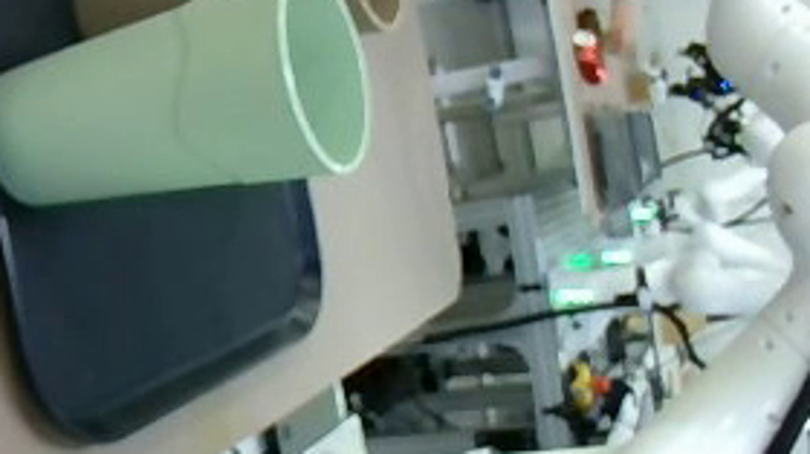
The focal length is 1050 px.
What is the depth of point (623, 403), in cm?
255.0
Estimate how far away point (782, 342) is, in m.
0.834
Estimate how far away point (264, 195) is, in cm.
71.4
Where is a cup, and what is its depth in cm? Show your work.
Pixel: (238, 85)
Edges: (157, 16), (195, 185)
Span in pixels = √((195 − 157)² + (185 − 16)²) = 173 px
Physical span ≈ 7.1 cm
Distance from the camera = focal length × physical span / span in pixels = 1050 × 7.1 / 173 = 43.1 cm
